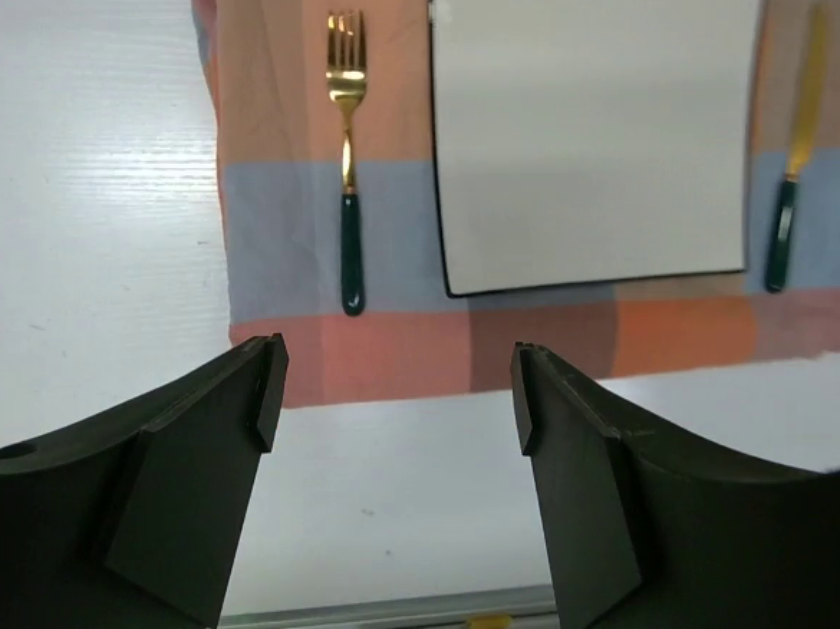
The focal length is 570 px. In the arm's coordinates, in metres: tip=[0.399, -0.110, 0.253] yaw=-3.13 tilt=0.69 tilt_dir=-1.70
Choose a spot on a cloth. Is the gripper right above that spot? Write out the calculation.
Cloth: pixel (420, 342)
Spot straight below the gripper: (370, 247)
Error right in the picture ≈ 0.032 m
Error up in the picture ≈ -0.066 m
Picture right, in the arm's axes = (cos(yaw), sin(yaw)) = (cos(-3.13), sin(-3.13)) = (-1.000, -0.012)
Picture up, in the arm's axes = (-sin(yaw), cos(yaw)) = (0.012, -1.000)
Move = error right · picture right + error up · picture up = 0.032 · (-1.000, -0.012) + (-0.066) · (0.012, -1.000) = (-0.033, 0.066) m
New position = tip + move = (0.399, -0.110) + (-0.033, 0.066) = (0.366, -0.044) m
Length of the move = √((-0.033)² + 0.066²) = 0.074 m
Lined up (within 0.02 m)? 0.074 ≥ 0.02, so no
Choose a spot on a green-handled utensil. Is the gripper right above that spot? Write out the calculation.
Green-handled utensil: pixel (814, 68)
Spot straight below the gripper: (370, 247)
Error right in the picture ≈ 0.297 m
Error up in the picture ≈ 0.119 m
Picture right, in the arm's axes = (cos(yaw), sin(yaw)) = (cos(-3.13), sin(-3.13)) = (-1.000, -0.012)
Picture up, in the arm's axes = (-sin(yaw), cos(yaw)) = (0.012, -1.000)
Move = error right · picture right + error up · picture up = 0.297 · (-1.000, -0.012) + 0.119 · (0.012, -1.000) = (-0.296, -0.123) m
New position = tip + move = (0.399, -0.110) + (-0.296, -0.123) = (0.103, -0.233) m
Length of the move = √((-0.296)² + (-0.123)²) = 0.321 m
Lined up (within 0.02 m)? 0.321 ≥ 0.02, so no
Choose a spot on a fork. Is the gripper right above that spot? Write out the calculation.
Fork: pixel (346, 69)
Spot straight below the gripper: (370, 247)
Error right in the picture ≈ -0.014 m
Error up in the picture ≈ 0.109 m
Picture right, in the arm's axes = (cos(yaw), sin(yaw)) = (cos(-3.13), sin(-3.13)) = (-1.000, -0.012)
Picture up, in the arm's axes = (-sin(yaw), cos(yaw)) = (0.012, -1.000)
Move = error right · picture right + error up · picture up = -0.014 · (-1.000, -0.012) + 0.109 · (0.012, -1.000) = (0.015, -0.109) m
New position = tip + move = (0.399, -0.110) + (0.015, -0.109) = (0.414, -0.219) m
Length of the move = √(0.015² + (-0.109)²) = 0.110 m
Lined up (within 0.02 m)? 0.110 ≥ 0.02, so no
